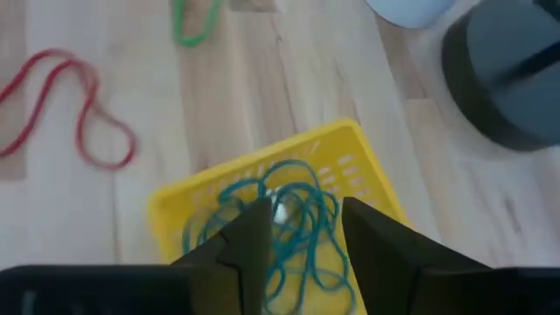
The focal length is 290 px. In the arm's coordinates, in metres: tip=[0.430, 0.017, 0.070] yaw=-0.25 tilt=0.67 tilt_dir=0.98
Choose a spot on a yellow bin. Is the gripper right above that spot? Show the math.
Yellow bin: at (331, 147)
Where the gripper would land: (265, 221)
Gap right in the picture ≈ 0.029 m
Gap up in the picture ≈ 0.040 m
Picture right, in the arm's axes = (cos(yaw), sin(yaw)) = (cos(-0.25), sin(-0.25)) = (0.969, -0.247)
Picture up, in the arm's axes = (-sin(yaw), cos(yaw)) = (0.247, 0.969)
Move = gap right × picture right + gap up × picture up = 0.029 × (0.969, -0.247) + 0.040 × (0.247, 0.969) = (0.038, 0.032) m
New position = tip + move = (0.430, 0.017) + (0.038, 0.032) = (0.468, 0.049) m
Length of the move = √(0.038² + 0.032²) = 0.050 m
Lined up (within 0.02 m)? 0.050 ≥ 0.02, so no
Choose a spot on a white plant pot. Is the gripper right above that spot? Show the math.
White plant pot: at (411, 13)
Where the gripper would land: (265, 221)
Gap right in the picture ≈ 0.125 m
Gap up in the picture ≈ 0.181 m
Picture right, in the arm's axes = (cos(yaw), sin(yaw)) = (cos(-0.25), sin(-0.25)) = (0.969, -0.247)
Picture up, in the arm's axes = (-sin(yaw), cos(yaw)) = (0.247, 0.969)
Move = gap right × picture right + gap up × picture up = 0.125 × (0.969, -0.247) + 0.181 × (0.247, 0.969) = (0.166, 0.145) m
New position = tip + move = (0.430, 0.017) + (0.166, 0.145) = (0.596, 0.162) m
Length of the move = √(0.166² + 0.145²) = 0.220 m
Lined up (within 0.02 m)? 0.220 ≥ 0.02, so no
